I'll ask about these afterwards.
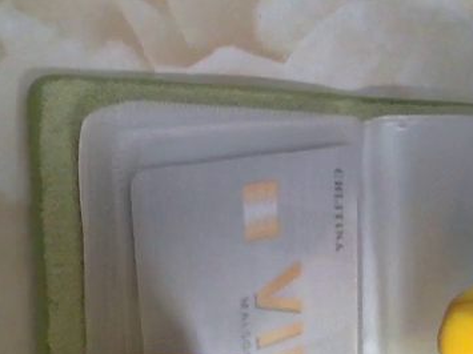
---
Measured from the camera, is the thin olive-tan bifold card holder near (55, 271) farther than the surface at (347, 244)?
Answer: no
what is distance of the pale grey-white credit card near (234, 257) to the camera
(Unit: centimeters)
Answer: roughly 10.6 cm
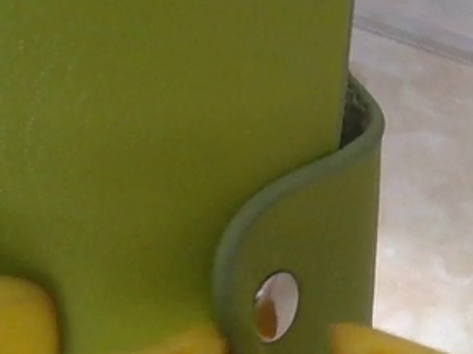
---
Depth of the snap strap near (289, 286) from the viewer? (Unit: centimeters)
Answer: roughly 9.3 cm
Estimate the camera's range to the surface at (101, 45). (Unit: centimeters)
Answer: roughly 7.4 cm
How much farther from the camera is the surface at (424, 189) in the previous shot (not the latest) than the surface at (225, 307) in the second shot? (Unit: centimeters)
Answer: 5.5 cm
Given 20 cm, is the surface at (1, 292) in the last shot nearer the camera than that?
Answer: yes
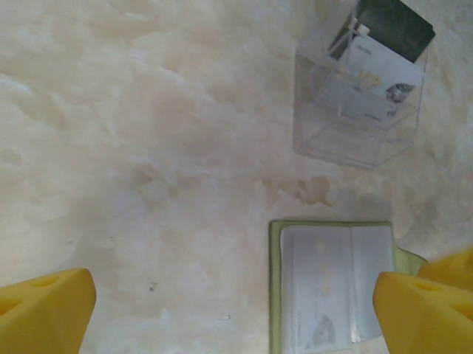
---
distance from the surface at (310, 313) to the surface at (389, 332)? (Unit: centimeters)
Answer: roughly 14.8 cm
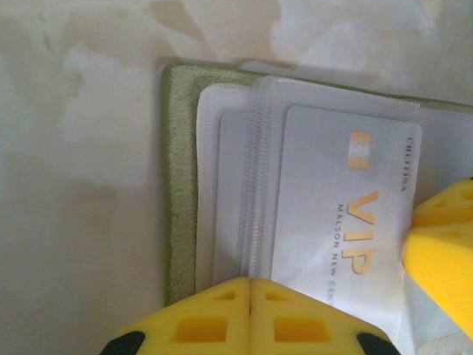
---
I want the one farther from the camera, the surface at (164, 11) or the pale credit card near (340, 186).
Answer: the pale credit card near (340, 186)
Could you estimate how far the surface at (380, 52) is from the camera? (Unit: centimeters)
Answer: roughly 12.6 cm
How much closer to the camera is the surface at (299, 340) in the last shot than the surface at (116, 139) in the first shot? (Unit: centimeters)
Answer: 2.1 cm
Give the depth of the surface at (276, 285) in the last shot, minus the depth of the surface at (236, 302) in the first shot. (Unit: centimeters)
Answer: -2.1 cm
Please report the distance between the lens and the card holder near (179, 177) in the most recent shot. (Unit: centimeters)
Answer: roughly 8.7 cm
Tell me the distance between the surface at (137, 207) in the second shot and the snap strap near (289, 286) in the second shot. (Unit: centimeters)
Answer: roughly 2.4 cm
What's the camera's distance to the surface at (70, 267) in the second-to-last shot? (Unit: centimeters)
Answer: roughly 15.5 cm
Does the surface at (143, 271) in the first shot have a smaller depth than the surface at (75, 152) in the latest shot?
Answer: no
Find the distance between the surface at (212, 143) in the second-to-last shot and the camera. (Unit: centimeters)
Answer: roughly 20.9 cm
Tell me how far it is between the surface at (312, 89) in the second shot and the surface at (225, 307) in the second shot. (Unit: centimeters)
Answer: roughly 3.1 cm
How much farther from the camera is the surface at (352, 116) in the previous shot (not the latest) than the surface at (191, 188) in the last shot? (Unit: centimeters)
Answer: 17.3 cm
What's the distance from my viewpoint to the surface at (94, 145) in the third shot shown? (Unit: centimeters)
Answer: roughly 16.9 cm
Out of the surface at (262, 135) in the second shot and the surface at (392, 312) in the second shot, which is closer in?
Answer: the surface at (262, 135) in the second shot
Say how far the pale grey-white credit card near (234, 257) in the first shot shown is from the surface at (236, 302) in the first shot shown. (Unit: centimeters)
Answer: roughly 0.9 cm
